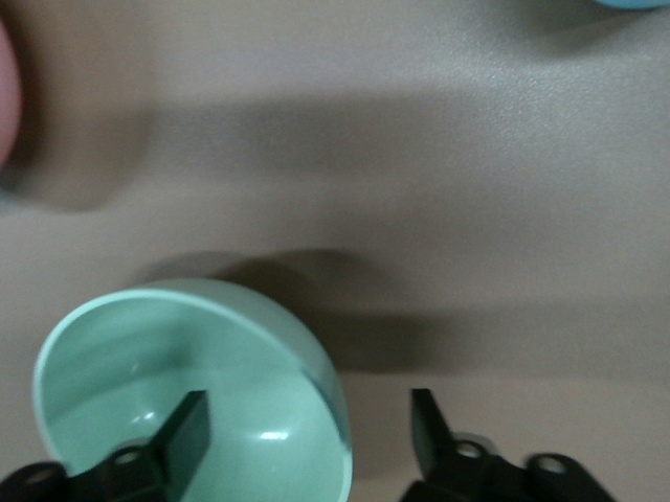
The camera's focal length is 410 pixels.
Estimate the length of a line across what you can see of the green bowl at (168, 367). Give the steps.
Physical size ~ 13.2 cm
Opposite edges: (32, 391), (342, 391)
Size in the image = 342 - 32 = 310 px
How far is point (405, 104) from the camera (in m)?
0.160
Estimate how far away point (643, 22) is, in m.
0.139
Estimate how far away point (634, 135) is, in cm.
14.9
